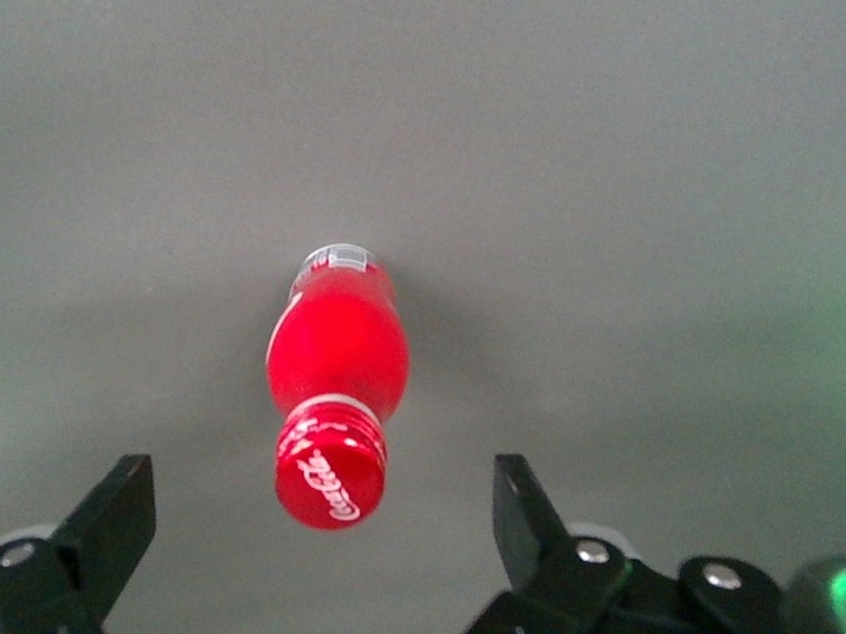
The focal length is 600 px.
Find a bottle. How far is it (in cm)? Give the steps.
Position in the image: (338, 354)
Endpoints: (270, 386), (404, 386)
Span in pixels = 404 - 270 = 134 px
True span ≈ 4.4 cm
Distance from the camera = focal length × true span / span in pixels = 600 × 4.4 / 134 = 19.7 cm
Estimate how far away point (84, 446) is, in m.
0.35
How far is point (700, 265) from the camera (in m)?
0.33
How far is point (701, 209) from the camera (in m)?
0.32
